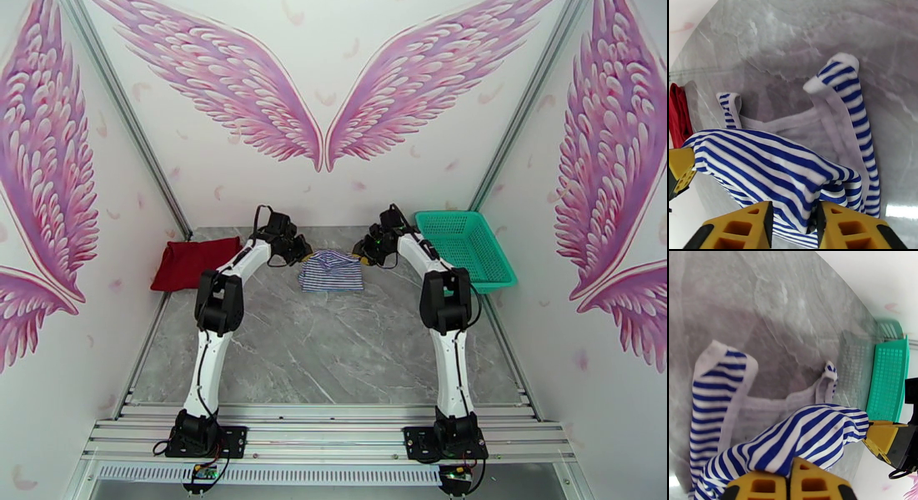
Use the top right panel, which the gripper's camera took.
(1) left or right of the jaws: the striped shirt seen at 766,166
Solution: left
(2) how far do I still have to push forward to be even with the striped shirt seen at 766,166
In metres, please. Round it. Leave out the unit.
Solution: 0.03
